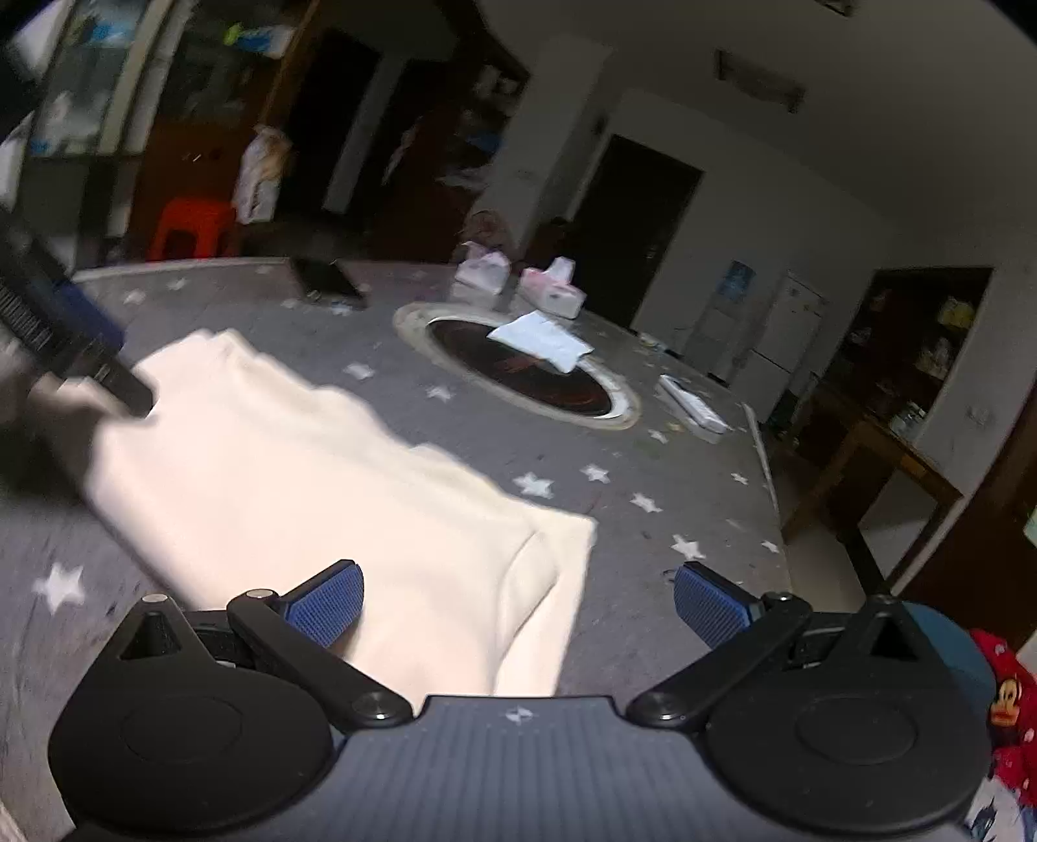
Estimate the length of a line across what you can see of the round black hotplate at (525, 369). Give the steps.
Actual size ≈ 23.5 cm
Opposite edges: (429, 323), (610, 410)
Size in the image = sqrt((610 - 429)^2 + (410 - 323)^2) = 201 px
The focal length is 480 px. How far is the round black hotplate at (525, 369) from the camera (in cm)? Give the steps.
Depth = focal length * actual size / size in the image = 480 * 23.5 / 201 = 56.1 cm
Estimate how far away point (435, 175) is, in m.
3.456
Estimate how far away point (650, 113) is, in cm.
393.2
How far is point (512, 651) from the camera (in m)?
0.182
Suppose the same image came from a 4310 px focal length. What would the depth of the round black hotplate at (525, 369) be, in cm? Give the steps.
Depth = focal length * actual size / size in the image = 4310 * 23.5 / 201 = 503.9 cm
